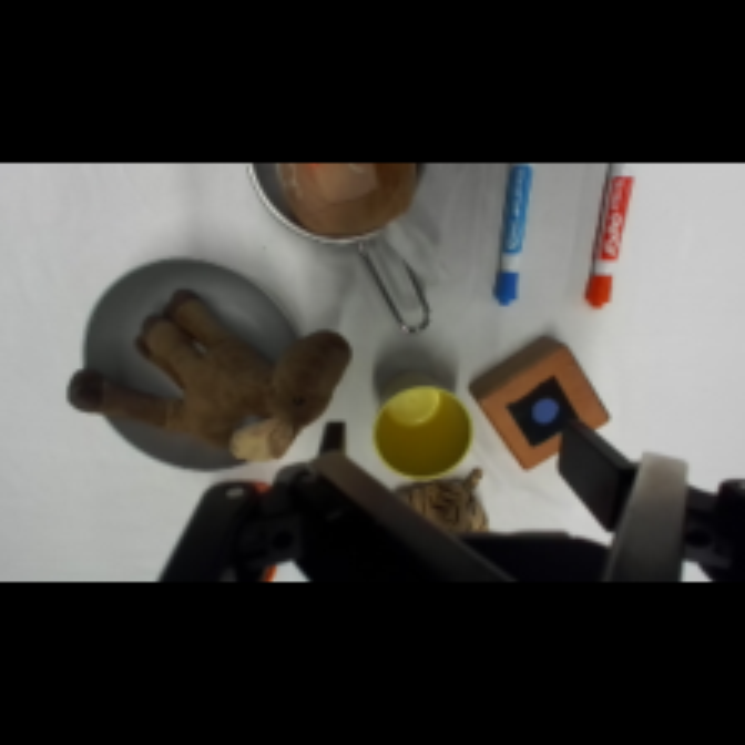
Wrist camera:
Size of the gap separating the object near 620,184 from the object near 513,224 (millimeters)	63 mm
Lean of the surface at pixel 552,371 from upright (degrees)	88°
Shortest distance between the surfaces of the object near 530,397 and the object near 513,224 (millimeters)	45 mm
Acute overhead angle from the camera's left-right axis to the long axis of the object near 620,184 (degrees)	86°
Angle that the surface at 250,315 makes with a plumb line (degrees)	84°
